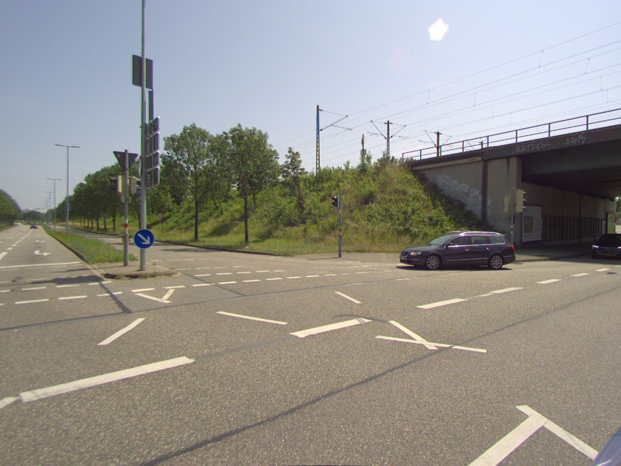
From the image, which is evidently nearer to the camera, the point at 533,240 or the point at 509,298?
the point at 509,298

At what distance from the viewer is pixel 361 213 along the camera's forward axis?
2757cm

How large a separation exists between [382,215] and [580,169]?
43.8ft

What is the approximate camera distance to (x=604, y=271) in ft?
45.3

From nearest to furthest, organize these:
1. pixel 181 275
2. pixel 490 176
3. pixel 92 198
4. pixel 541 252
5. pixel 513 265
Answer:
pixel 181 275 < pixel 513 265 < pixel 541 252 < pixel 490 176 < pixel 92 198

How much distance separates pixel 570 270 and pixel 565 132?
14.1 metres

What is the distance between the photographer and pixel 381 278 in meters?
11.5

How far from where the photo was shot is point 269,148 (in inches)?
1037

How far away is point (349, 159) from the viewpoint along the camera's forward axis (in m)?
39.6

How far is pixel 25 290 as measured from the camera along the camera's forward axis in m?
9.27

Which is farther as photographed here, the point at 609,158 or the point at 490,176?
the point at 490,176

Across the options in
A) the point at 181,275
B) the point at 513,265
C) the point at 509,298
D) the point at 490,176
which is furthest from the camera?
the point at 490,176

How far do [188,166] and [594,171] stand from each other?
31.2 metres

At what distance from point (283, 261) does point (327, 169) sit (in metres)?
25.7

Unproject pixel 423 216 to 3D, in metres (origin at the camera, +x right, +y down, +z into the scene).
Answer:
(7.87, -1.08, 26.41)

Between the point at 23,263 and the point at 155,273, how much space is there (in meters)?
8.32

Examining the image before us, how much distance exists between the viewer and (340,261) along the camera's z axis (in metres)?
17.6

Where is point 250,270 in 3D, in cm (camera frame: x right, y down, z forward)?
(-200, 122, 1298)

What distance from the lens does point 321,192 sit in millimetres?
36738

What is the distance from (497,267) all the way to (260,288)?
10510 millimetres

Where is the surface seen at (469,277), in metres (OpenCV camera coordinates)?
(4.96, 1.34, 11.81)

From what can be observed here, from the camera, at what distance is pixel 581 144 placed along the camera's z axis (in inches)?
941
